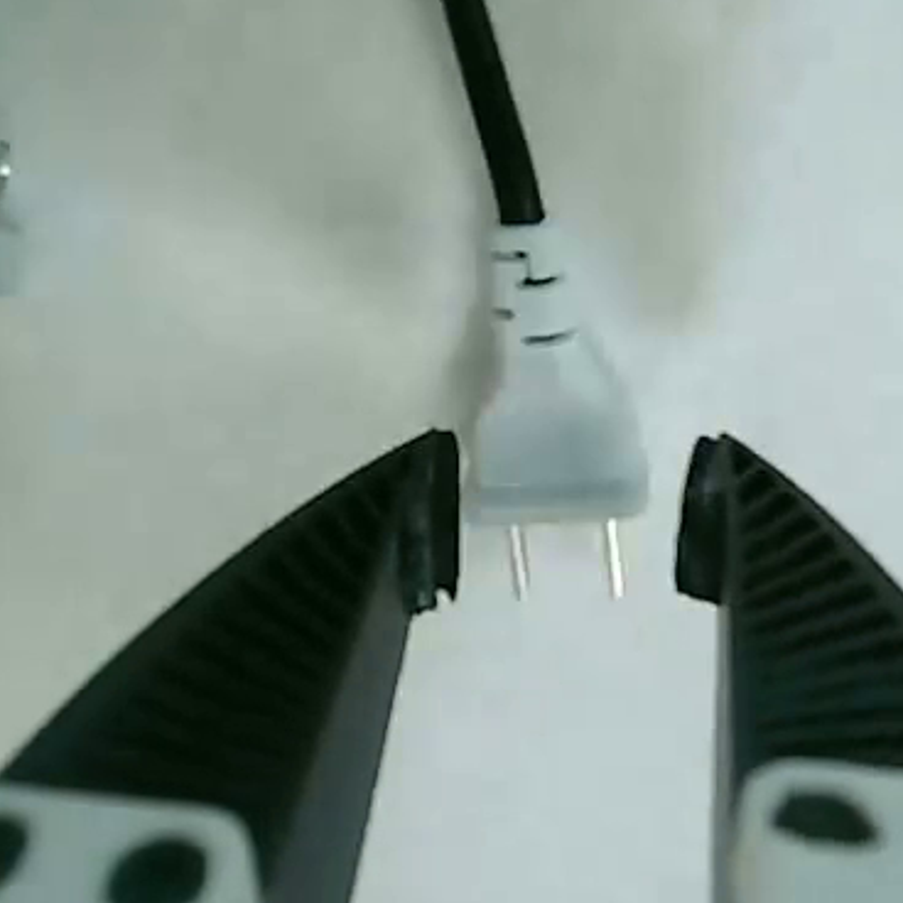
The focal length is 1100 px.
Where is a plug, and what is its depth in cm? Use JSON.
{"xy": [555, 440], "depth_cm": 13.2}
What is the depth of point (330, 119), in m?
0.123
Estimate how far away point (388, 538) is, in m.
0.113
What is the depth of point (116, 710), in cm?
8.8
